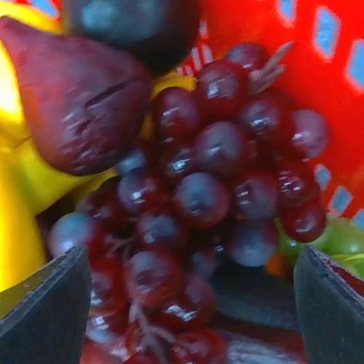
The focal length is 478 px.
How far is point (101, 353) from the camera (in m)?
0.19
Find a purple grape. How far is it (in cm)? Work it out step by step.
Pixel: (195, 200)
Edge pixels: (182, 180), (223, 221)
Apparent size = √((223 - 182)² + (221 - 180)²) = 58 px
Actual size ≈ 2.1 cm
Distance from the camera = focal length · actual size / apparent size = 478 · 2.1 / 58 = 17.3 cm
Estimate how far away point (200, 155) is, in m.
0.17
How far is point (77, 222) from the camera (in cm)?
17.4
